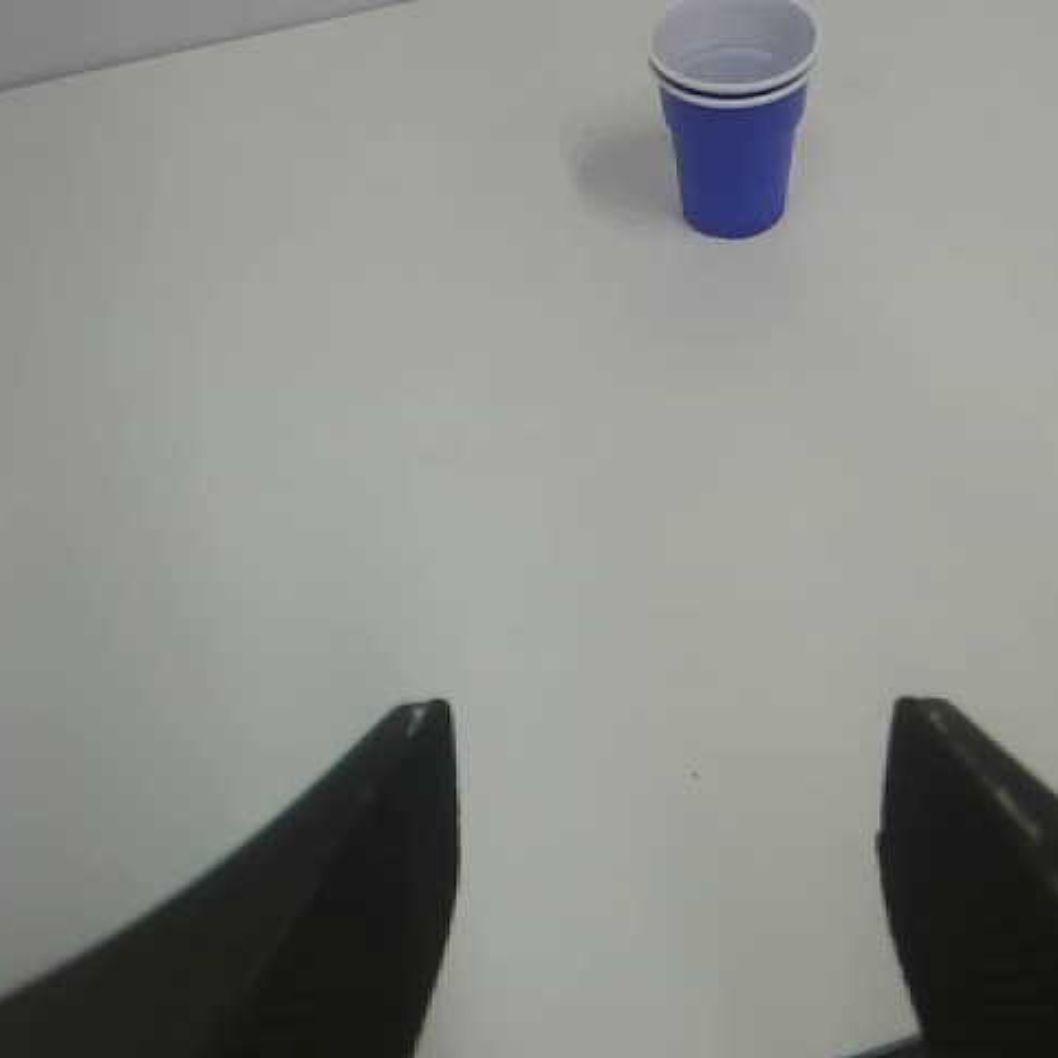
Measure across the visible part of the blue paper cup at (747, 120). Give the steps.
Real span ≈ 5.8 cm
Edges: (664, 120), (801, 120)
Span in the image = 801 − 664 = 137 px
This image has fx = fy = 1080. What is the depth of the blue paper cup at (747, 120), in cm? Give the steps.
Distance from the camera = focal length × real span / span in the image = 1080 × 5.8 / 137 = 45.7 cm
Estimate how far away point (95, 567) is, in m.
0.422
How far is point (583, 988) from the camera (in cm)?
32.2
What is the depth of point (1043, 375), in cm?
44.5
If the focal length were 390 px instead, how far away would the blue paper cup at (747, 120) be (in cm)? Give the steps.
Distance from the camera = focal length × real span / span in the image = 390 × 5.8 / 137 = 16.5 cm
